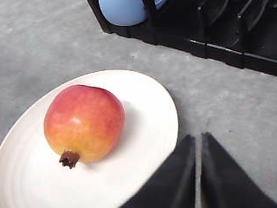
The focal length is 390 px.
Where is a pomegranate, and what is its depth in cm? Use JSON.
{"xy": [85, 122], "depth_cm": 38.2}
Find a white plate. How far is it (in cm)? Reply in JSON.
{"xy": [147, 124], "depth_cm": 43.8}
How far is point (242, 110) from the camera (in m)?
0.425
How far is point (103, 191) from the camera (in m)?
0.392
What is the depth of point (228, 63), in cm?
47.7
